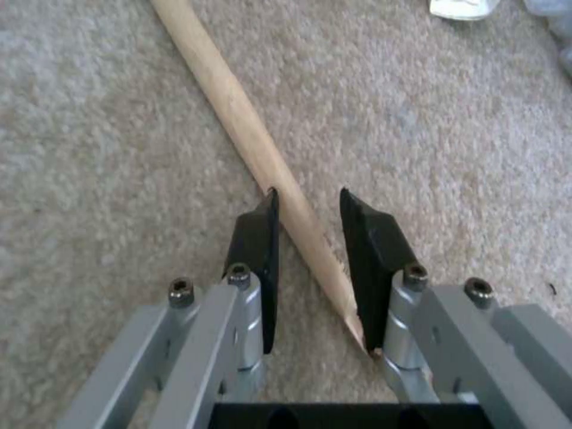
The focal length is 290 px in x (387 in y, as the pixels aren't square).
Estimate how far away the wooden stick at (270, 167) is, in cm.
13.6
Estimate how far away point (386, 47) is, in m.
0.207
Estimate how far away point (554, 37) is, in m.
0.278
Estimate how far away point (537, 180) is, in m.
0.207
